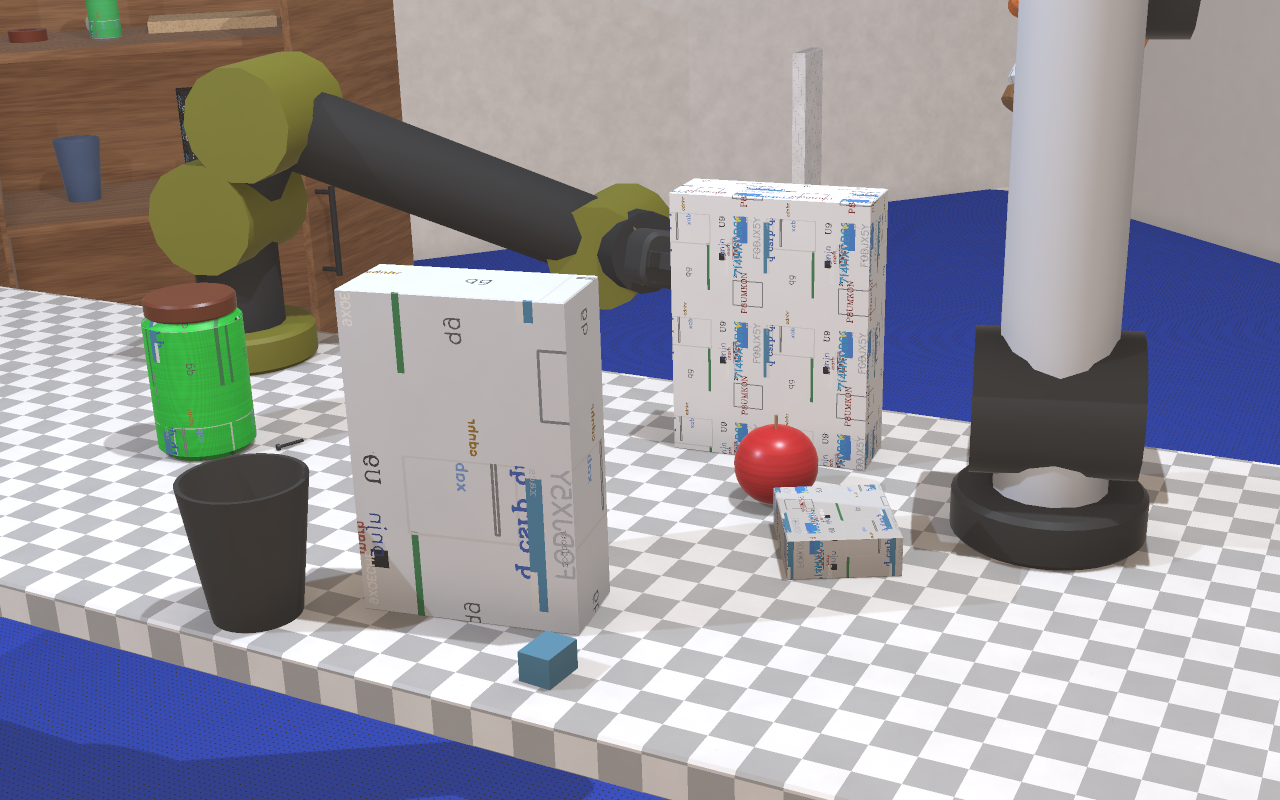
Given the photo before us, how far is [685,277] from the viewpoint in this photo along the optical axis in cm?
119.5

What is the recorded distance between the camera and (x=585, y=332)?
0.920 metres

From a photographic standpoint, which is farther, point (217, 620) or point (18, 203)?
point (18, 203)

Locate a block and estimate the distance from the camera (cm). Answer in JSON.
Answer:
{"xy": [547, 660], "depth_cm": 88.6}

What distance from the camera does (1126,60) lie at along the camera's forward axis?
0.936 m

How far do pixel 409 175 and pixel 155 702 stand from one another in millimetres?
1190

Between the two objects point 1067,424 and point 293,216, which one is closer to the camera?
point 1067,424

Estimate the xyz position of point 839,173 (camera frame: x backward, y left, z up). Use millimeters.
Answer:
(-5230, -684, 776)

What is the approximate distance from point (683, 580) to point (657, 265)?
45.0cm

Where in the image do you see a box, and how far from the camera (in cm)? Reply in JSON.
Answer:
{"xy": [837, 532], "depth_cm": 101.7}

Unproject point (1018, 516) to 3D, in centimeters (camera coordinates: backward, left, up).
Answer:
(-102.0, -25.3, -7.8)

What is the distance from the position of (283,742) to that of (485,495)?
1366 millimetres

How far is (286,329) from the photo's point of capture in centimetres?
147.4

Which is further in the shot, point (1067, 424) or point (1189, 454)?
point (1189, 454)

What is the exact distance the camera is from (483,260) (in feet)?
15.488

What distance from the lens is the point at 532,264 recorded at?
4.658 m

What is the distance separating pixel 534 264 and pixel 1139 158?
198.4cm

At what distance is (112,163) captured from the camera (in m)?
2.948

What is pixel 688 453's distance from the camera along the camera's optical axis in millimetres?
1237
